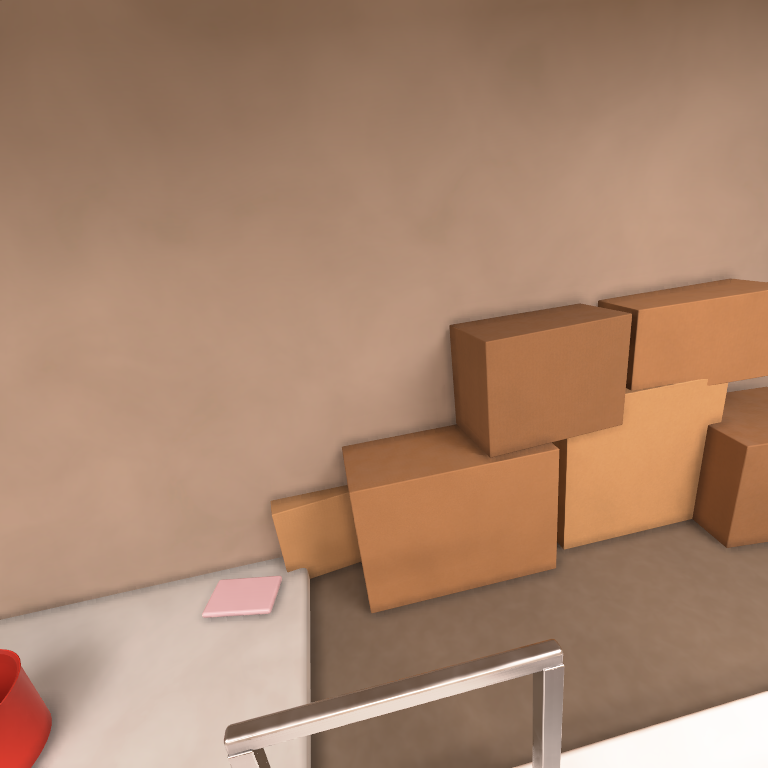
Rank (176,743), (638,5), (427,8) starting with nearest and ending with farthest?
(176,743), (427,8), (638,5)

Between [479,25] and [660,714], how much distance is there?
67.51 inches

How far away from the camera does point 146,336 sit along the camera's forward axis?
3.800ft

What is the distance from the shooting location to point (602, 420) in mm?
1252

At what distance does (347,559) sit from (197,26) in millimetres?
1569

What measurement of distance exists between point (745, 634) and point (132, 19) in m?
2.126

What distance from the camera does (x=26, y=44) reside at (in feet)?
3.007

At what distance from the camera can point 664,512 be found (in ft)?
4.742

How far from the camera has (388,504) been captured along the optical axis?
1158 millimetres

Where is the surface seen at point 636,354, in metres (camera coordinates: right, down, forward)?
(0.752, -0.088, 1.228)

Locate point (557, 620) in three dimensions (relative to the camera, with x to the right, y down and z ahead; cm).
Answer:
(49.8, 67.9, 118.5)

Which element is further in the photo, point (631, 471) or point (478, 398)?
point (631, 471)

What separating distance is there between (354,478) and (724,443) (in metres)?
1.160

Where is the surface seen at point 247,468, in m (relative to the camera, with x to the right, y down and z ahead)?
(-0.444, 0.275, 1.343)

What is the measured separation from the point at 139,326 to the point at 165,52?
663 mm

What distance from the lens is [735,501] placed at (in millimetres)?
1283

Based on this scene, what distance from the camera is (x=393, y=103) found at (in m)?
1.075

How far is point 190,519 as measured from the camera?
53.84 inches

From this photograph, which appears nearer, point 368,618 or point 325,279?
point 325,279

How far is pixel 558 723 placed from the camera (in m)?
0.690

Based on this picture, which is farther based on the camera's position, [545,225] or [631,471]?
[631,471]

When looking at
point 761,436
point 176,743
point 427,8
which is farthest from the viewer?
point 761,436

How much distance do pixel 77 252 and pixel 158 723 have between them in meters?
1.190
